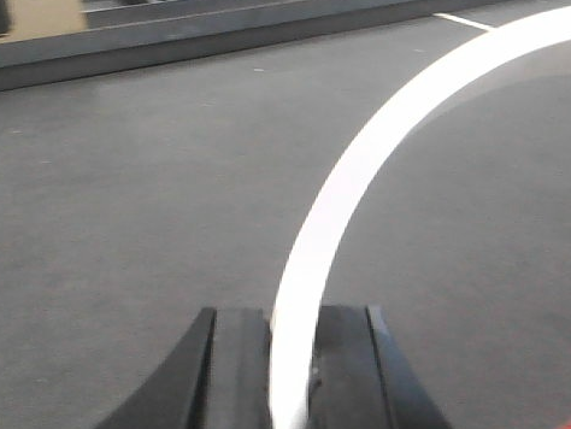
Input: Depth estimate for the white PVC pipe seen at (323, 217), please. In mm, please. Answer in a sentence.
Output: It's about 125 mm away.
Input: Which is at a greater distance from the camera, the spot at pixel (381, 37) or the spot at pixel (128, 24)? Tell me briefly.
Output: The spot at pixel (381, 37).
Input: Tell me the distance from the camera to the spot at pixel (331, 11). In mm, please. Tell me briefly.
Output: 1197 mm or so.
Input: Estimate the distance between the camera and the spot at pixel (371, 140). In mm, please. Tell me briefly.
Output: Approximately 128 mm.
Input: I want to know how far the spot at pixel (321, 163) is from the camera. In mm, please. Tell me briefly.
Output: About 746 mm from the camera.
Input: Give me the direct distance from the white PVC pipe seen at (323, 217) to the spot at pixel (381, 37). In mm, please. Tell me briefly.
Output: Approximately 1129 mm.
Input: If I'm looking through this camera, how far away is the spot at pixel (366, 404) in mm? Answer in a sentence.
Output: I'd say 89 mm.
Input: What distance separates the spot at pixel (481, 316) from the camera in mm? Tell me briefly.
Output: Estimated at 508 mm.
